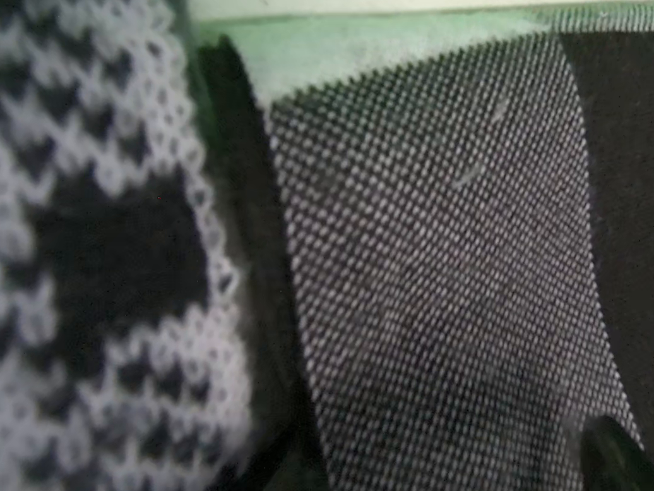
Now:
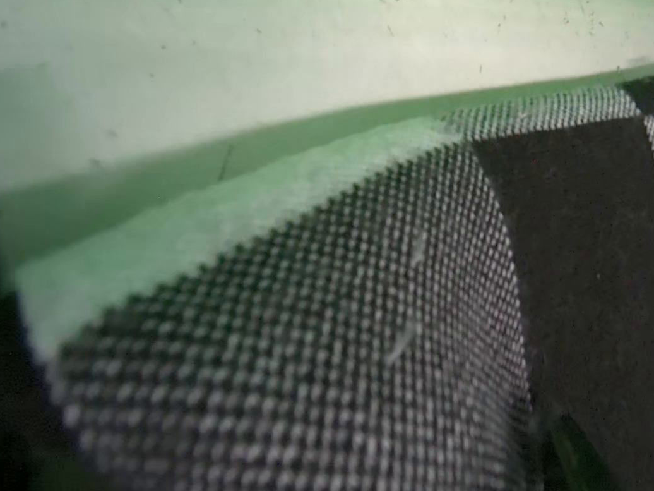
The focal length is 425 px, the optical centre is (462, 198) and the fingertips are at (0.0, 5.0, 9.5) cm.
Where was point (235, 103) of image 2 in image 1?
out of view
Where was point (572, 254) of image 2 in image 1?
[642, 143]
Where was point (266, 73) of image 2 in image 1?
out of view
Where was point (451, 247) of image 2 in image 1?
[529, 115]
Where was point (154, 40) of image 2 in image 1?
out of view
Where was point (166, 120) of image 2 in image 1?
out of view
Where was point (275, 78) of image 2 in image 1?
out of view
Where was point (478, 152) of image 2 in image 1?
[563, 42]
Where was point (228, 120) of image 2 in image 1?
[350, 1]
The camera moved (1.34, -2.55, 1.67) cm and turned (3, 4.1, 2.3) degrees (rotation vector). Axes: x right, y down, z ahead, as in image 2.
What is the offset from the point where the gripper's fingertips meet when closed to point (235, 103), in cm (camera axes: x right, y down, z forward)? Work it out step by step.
In image 1: out of view, so can't triangulate
Estimated depth ≈ 9.9 cm
Right of the camera = (x - centre x) × depth / focal length = (235 - 462) × 9.9 / 425 = -5.3 cm
Down from the camera = (y - centre y) × depth / focal length = (103 - 198) × 9.9 / 425 = -2.2 cm
From the fingertips = (right, down, depth) - fingertips = (-5.3, -2.2, 9.9) - (0.0, 5.0, 9.5) = (-5.3, -7.2, 0.4) cm
Would the fingertips close on that exact spot? no
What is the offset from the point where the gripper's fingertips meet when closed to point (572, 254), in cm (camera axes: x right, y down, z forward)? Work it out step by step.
In image 1: (642, 143)
Lens distortion: small
With the camera's turn undone = (642, 143) rotated by (-3, -4.1, -2.3) degrees = (604, 160)
Parallax in y = 160 - 254 = -94 px
Pixels from centre = 160 - 198 = -38 px
Depth = (focal length × move down - pixels from centre × move ahead) / parallax = (425 × (-2.55) - (-38) × 1.67) / (-94) = (-1083.75 - (-63.46)) / (-94) = -1020.29 / (-94) = 10.9 cm
Right of the camera = (x - centre x) × depth / focal length = (572 - 462) × 10.9 / 425 = 2.8 cm
Down from the camera = (y - centre y) × depth / focal length = (254 - 198) × 10.9 / 425 = 1.4 cm
From the fingertips = (right, down, depth) - fingertips = (2.8, 1.4, 10.9) - (0.0, 5.0, 9.5) = (2.8, -3.6, 1.4) cm
Would the fingertips close on that exact spot? no
